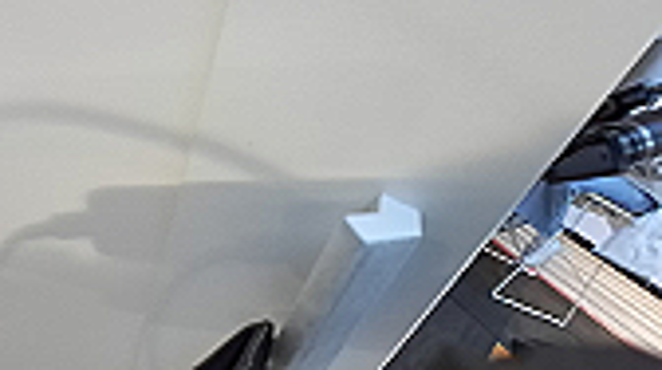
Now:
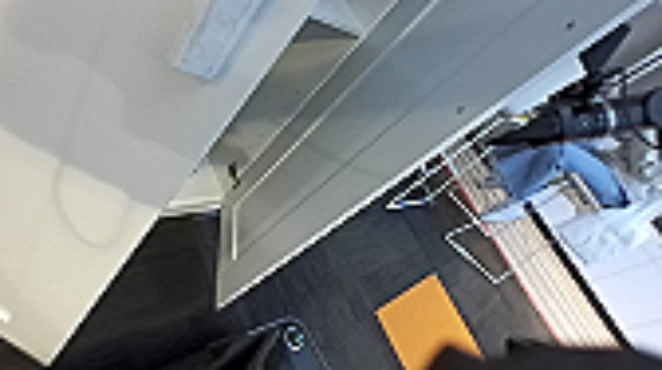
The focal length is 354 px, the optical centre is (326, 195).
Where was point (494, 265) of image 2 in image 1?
[556, 307]
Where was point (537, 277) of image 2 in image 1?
[607, 302]
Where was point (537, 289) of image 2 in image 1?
[612, 316]
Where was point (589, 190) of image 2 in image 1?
[613, 204]
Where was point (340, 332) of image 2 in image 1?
out of view
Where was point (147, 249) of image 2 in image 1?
out of view
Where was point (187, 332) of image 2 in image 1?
out of view
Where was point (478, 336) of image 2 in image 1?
out of view
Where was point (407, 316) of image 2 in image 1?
out of view
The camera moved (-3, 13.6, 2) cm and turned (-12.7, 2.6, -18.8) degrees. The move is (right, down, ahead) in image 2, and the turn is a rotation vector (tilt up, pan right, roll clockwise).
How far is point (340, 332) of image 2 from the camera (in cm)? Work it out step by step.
Match in image 1: out of view, so can't triangulate
Depth by eye ≈ 136.4 cm
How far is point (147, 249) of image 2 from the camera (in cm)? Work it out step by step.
Match in image 1: out of view, so can't triangulate
Depth by eye ≈ 105.3 cm
